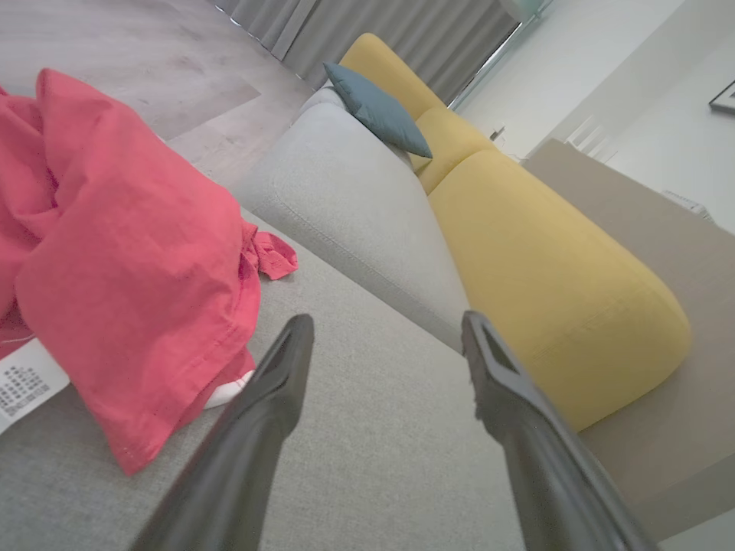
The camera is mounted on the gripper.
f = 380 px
### Camera distance of the spot at [21, 124]? Round it.
0.2 m

### How far off is the spot at [572, 330] from whoever took this picture? Round it.
0.7 m

### Which of the spot at [602, 117] or the spot at [155, 101] is the shorter distance from the camera?
the spot at [155, 101]

### Camera-to-spot at [382, 86] range? Round it.
2.7 m

### Could you check if the spot at [138, 520] is closer to the camera than 0.078 m?
no

### camera to the spot at [530, 168] distance pls
Round it.
1.8 m

